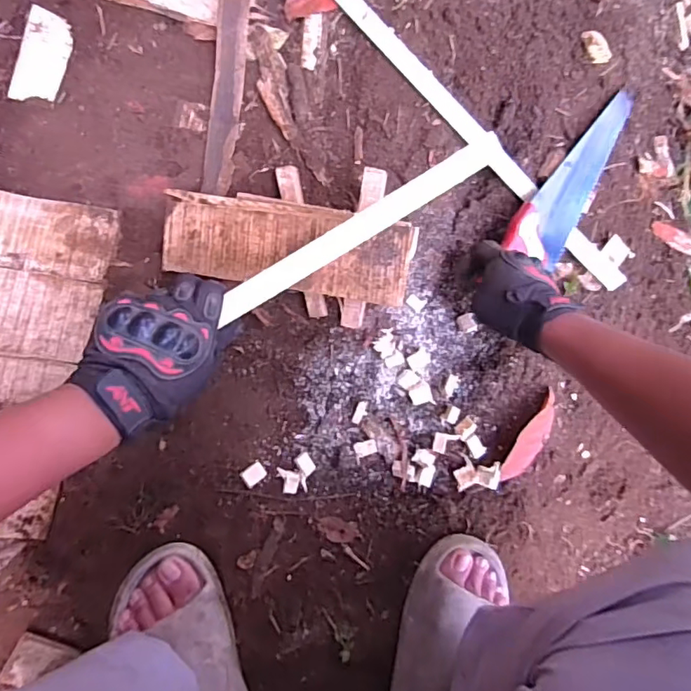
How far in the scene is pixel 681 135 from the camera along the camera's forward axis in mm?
804

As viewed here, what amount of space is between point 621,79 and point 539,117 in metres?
0.191

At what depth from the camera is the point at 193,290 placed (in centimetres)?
46.6

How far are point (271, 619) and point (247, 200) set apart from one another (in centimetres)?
48.4

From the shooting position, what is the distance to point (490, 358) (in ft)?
2.188

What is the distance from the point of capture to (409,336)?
0.659m

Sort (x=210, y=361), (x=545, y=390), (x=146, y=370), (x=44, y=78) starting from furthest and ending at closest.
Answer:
1. (x=545, y=390)
2. (x=44, y=78)
3. (x=210, y=361)
4. (x=146, y=370)

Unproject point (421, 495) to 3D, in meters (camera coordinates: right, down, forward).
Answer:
(0.093, 0.176, 0.667)

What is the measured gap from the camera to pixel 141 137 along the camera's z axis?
0.596m

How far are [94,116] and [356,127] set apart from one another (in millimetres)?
321

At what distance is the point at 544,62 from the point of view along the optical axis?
68.1 cm

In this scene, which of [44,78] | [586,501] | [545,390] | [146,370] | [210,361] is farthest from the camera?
[586,501]

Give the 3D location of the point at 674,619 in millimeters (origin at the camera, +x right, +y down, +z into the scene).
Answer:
(163, 132, 278)

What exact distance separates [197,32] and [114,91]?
12.7cm

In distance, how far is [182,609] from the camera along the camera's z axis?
591 millimetres

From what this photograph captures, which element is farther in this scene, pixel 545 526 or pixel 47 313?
pixel 545 526

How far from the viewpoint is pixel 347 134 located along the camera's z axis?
2.093 ft

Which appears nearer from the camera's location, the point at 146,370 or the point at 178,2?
the point at 146,370

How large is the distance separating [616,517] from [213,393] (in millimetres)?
616

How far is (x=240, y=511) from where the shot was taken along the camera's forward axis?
0.643m

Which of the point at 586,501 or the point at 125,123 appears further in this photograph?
the point at 586,501

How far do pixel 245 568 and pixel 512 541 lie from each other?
0.329m

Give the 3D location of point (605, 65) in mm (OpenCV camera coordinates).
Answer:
(396, -428, 723)
